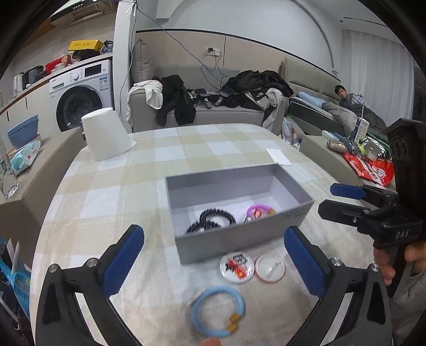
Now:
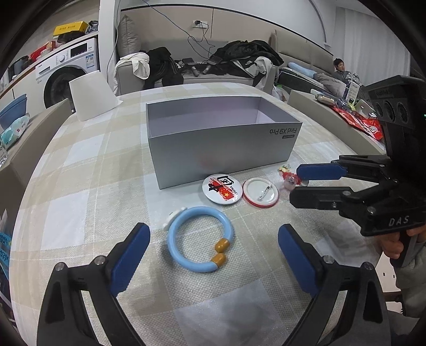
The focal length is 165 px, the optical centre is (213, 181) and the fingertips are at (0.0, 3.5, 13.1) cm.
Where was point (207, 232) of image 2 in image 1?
[223, 306]
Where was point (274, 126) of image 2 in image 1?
[288, 211]
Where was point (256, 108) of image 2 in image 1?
[271, 174]
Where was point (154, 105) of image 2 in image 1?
[174, 178]
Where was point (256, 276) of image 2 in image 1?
[260, 340]
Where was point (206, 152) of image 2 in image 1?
[224, 238]
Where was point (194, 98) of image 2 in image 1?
[213, 171]
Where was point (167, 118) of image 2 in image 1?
[186, 188]
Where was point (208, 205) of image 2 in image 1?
[225, 283]
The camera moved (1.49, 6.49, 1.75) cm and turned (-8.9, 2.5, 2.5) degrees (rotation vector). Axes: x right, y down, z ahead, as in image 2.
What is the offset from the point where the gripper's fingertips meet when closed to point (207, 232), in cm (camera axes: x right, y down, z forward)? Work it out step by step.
In image 1: (223, 306)
Lens distortion: too large to triangulate
Depth ≈ 14.0 cm
Right of the camera ≈ -0.5 cm
Down from the camera ≈ 4.5 cm
Offset = (right, down, depth) − fingertips = (-0.5, 4.5, 14.0) − (0.0, 3.5, 13.1) = (-0.5, 1.0, 0.9) cm
Between the fingers? maybe
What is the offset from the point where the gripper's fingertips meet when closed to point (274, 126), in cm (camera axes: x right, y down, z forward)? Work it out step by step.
In image 1: (288, 211)
Lens distortion: too large to triangulate
Depth ≈ 16.5 cm
Right of the camera ≈ 6.8 cm
Down from the camera ≈ -6.1 cm
Offset = (right, down, depth) − fingertips = (6.8, -6.1, 16.5) − (0.0, 3.5, 13.1) = (6.8, -9.6, 3.4) cm
Between the fingers? no
